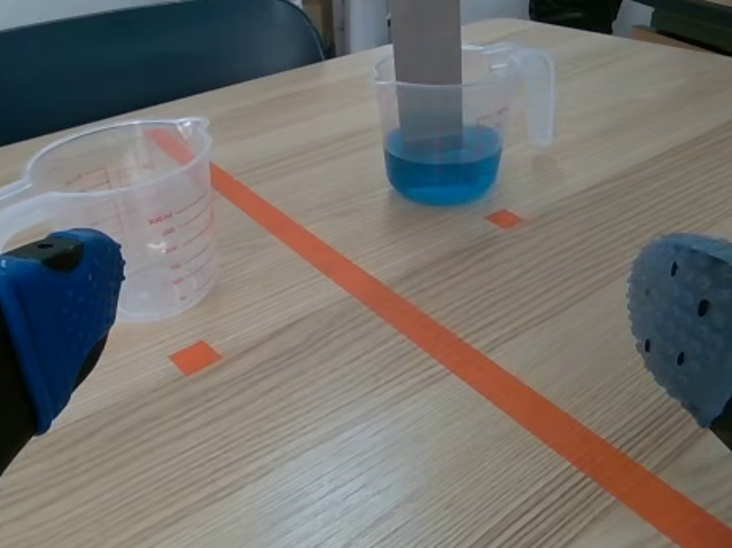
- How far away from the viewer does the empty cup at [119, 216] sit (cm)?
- About 28.1 cm.
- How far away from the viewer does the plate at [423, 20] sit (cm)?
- About 39.9 cm.
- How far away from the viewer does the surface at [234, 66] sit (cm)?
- About 75.0 cm.
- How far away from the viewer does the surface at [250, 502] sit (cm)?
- About 23.6 cm.
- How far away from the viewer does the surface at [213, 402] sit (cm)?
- About 28.2 cm.
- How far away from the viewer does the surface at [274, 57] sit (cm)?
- About 77.3 cm.
